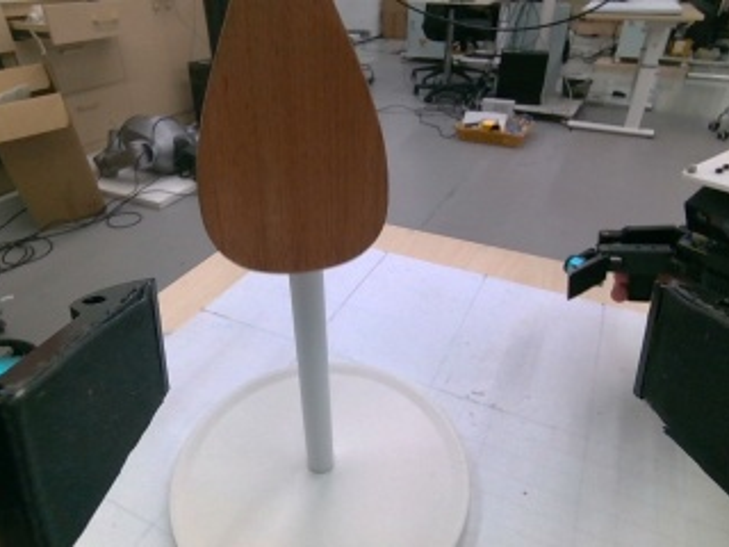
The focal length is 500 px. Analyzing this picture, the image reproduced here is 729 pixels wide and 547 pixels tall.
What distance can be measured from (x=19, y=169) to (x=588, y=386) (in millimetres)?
2173

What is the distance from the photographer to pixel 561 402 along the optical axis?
16.45 inches

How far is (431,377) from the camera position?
0.44m

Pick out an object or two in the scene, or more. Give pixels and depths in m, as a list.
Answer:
- blade (292, 137): 0.205 m

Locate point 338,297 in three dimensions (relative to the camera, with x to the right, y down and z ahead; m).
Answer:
(-0.029, 0.026, 0.543)

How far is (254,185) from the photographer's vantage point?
0.697ft

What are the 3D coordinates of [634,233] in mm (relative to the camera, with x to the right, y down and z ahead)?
(206, -30, 381)

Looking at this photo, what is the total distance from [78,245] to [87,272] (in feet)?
0.80

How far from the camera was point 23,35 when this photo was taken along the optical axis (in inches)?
88.50

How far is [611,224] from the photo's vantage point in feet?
6.77

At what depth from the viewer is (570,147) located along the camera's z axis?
2.93 m

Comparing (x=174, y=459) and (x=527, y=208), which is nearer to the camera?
(x=174, y=459)

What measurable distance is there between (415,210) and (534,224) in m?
0.50

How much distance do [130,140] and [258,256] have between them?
2473 millimetres

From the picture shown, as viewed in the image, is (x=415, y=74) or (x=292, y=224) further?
(x=415, y=74)

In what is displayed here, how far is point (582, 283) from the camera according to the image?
1.223 feet

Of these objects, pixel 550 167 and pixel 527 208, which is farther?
pixel 550 167

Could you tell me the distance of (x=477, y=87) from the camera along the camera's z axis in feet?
12.49
